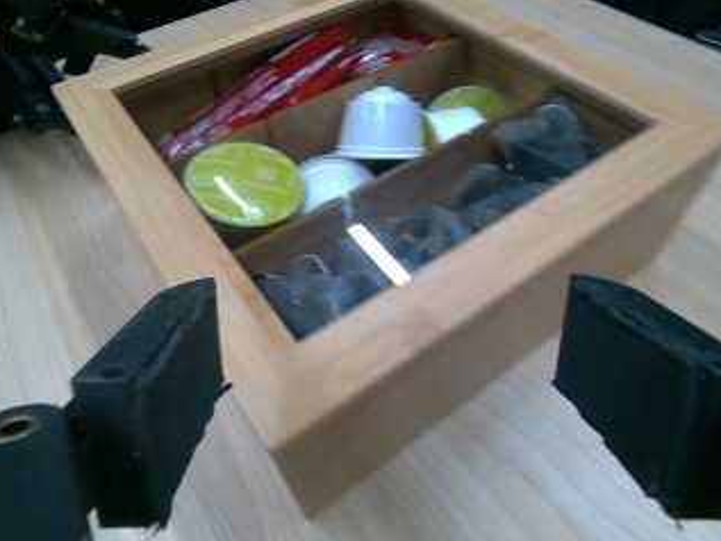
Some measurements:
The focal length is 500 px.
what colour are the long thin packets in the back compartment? the long thin packets are red.
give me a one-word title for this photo box
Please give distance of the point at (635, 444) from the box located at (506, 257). approx. 3.9 inches
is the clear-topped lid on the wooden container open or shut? it's shut
